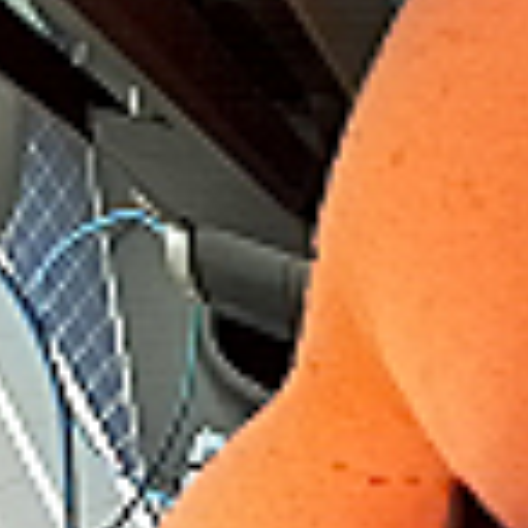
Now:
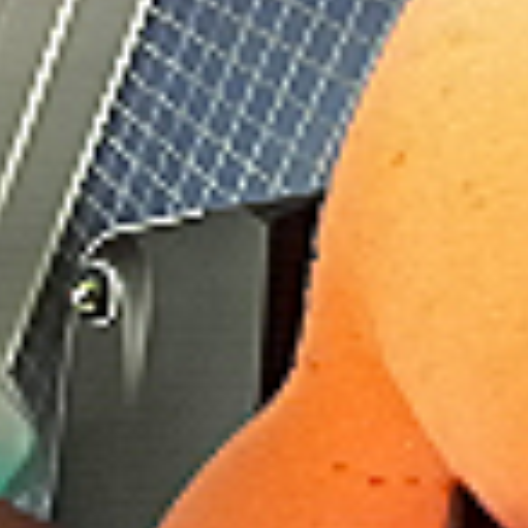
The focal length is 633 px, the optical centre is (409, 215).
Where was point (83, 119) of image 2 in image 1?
out of view
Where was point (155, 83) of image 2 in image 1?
out of view
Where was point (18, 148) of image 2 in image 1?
out of view
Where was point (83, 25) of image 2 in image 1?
out of view
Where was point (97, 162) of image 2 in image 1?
out of view
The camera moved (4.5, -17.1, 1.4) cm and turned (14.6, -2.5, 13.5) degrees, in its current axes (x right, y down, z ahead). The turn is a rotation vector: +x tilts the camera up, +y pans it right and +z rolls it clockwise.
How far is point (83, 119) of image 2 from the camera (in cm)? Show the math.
In image 1: out of view, so can't triangulate
Depth ≈ 98.5 cm
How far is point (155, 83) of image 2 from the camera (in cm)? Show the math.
In image 1: out of view, so can't triangulate
Depth ≈ 93.3 cm
